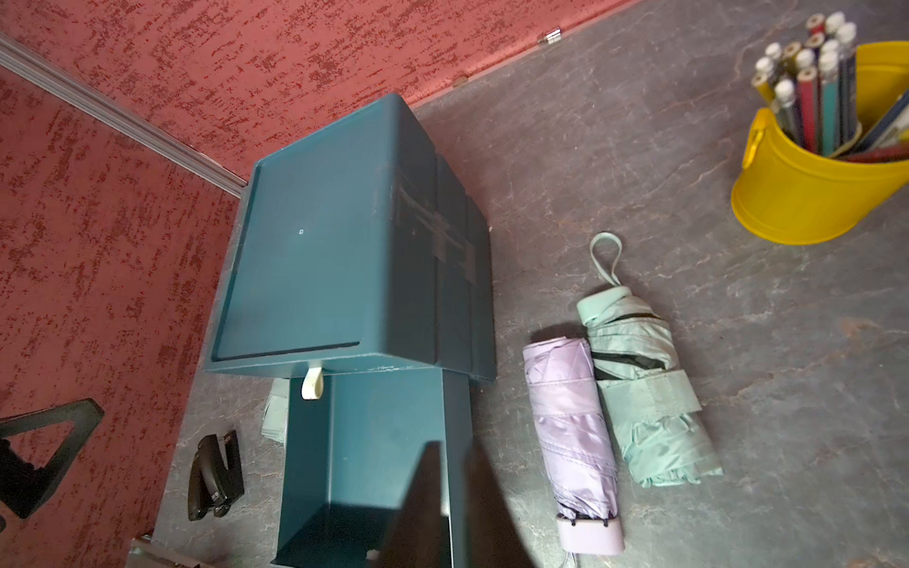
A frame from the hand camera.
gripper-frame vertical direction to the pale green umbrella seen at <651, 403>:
down
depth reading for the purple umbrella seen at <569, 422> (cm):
28.6
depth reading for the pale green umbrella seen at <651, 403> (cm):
26.6
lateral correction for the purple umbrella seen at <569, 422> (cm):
10.7 to the right
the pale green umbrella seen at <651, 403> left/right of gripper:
right
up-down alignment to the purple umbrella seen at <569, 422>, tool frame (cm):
14.8 down
